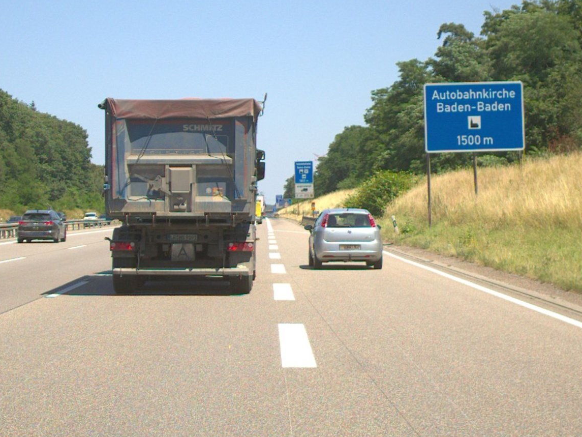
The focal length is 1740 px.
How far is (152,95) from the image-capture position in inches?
1103

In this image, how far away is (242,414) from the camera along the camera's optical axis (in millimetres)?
12779

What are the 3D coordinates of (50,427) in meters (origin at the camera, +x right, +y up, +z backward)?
(-1.66, -1.43, -11.95)

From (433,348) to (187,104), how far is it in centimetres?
1009

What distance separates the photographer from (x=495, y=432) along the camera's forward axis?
11940 mm

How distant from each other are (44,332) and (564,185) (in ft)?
117

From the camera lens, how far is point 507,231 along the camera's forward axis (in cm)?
5469

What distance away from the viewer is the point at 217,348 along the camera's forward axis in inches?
744

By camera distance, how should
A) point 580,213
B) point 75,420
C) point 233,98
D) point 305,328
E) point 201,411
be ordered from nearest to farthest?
point 75,420 → point 201,411 → point 305,328 → point 233,98 → point 580,213

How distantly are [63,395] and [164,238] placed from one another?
48.2 feet

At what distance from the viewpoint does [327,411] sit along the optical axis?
1309 cm

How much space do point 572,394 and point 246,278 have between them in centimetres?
1426

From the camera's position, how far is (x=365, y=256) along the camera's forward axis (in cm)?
4071

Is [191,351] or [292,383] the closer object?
[292,383]

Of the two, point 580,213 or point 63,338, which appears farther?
point 580,213

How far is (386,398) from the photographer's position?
46.7 ft

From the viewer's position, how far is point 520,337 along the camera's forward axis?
20564mm

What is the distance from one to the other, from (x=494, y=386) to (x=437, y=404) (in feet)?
5.07

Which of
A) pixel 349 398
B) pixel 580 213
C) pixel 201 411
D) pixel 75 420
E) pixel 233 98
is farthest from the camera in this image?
pixel 580 213

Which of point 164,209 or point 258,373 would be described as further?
point 164,209

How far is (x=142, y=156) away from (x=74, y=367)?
11.8 meters

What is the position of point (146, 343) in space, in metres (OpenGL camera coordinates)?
(-1.63, -1.39, -19.54)

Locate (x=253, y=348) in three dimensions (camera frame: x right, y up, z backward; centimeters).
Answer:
(-40, -139, -1888)
